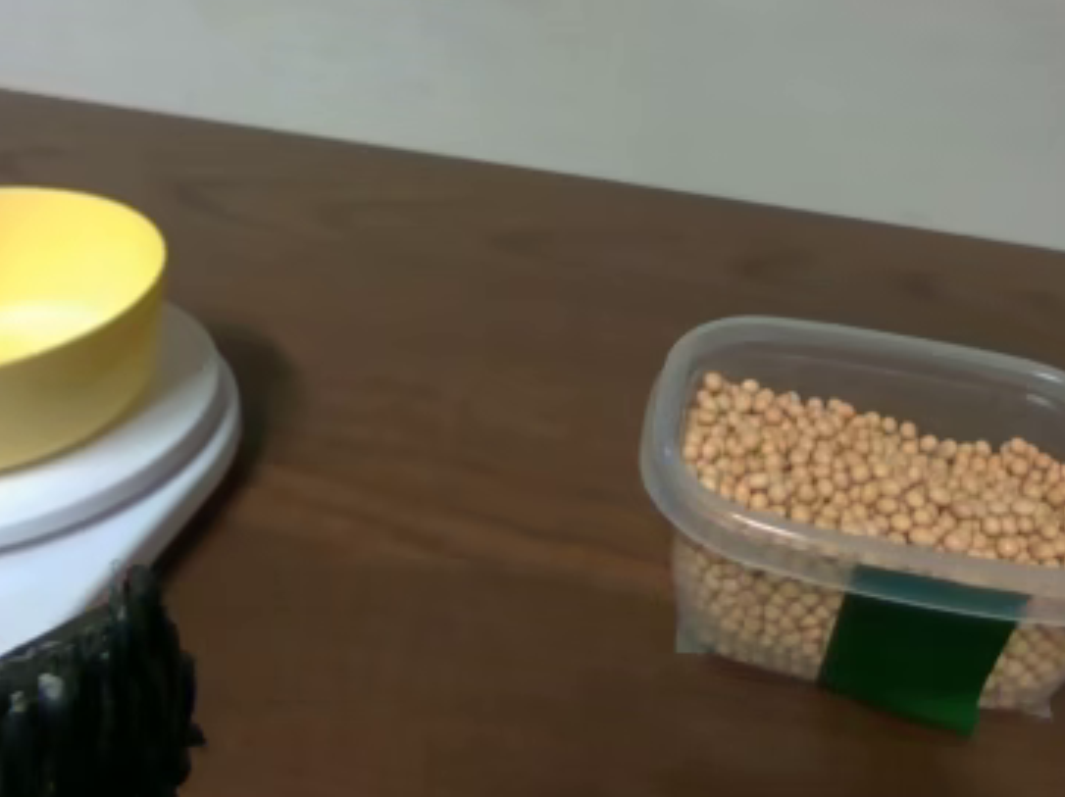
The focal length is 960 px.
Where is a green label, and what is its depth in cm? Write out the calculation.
Position in the image: (916, 654)
Edges: (838, 614), (991, 665)
Size in pixels = √((991 - 838)² + (665 - 614)²) = 161 px
Physical size ≈ 4.5 cm
Depth = focal length · physical size / size in pixels = 960 · 4.5 / 161 = 26.8 cm
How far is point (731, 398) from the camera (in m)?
0.31
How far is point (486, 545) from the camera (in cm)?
33.0
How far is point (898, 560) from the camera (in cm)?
24.2
